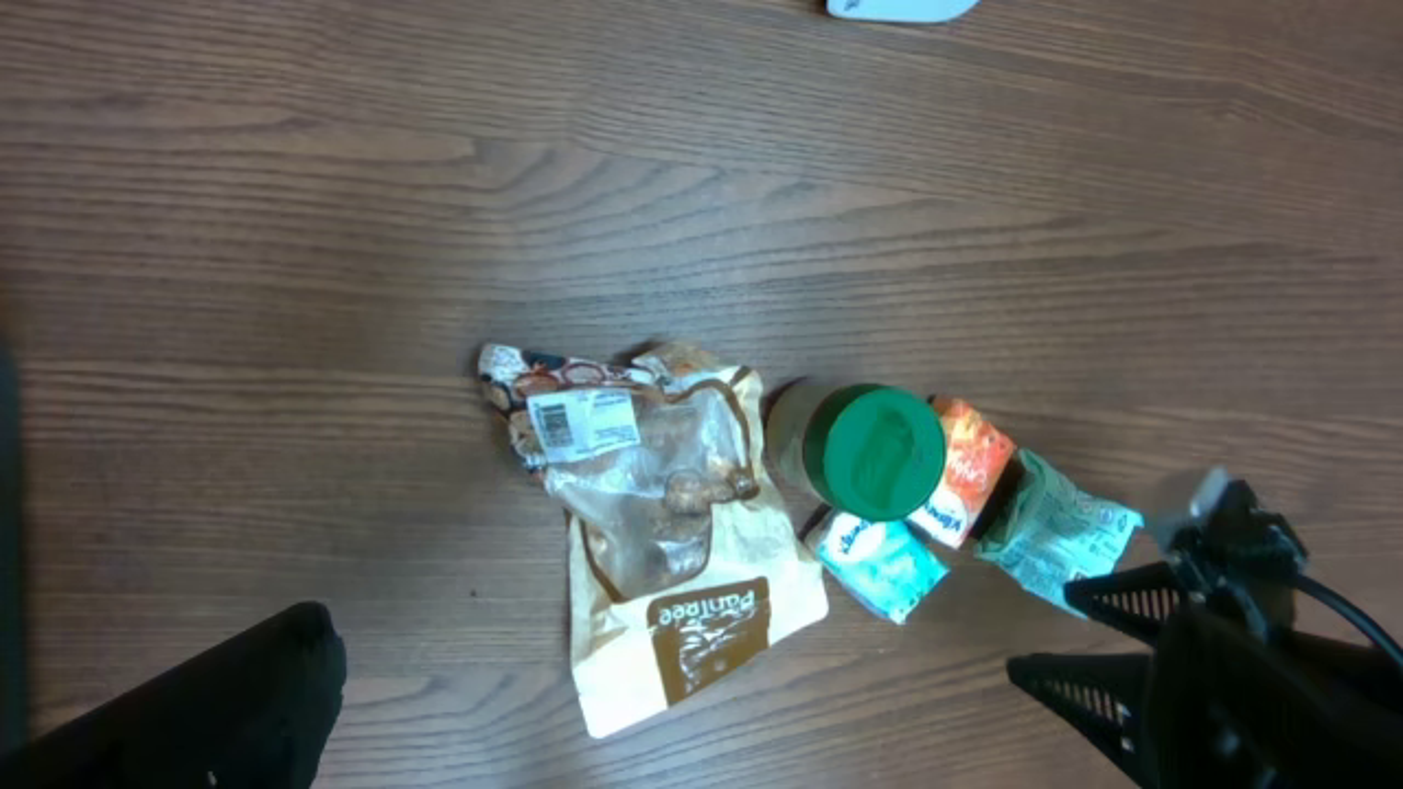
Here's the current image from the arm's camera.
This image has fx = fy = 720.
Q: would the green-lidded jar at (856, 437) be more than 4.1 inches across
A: nope
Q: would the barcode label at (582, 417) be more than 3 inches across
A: nope
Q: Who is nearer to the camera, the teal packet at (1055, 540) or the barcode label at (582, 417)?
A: the barcode label
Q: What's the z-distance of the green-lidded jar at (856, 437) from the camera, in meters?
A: about 0.34 meters
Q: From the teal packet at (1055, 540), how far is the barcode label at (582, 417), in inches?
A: about 12 inches
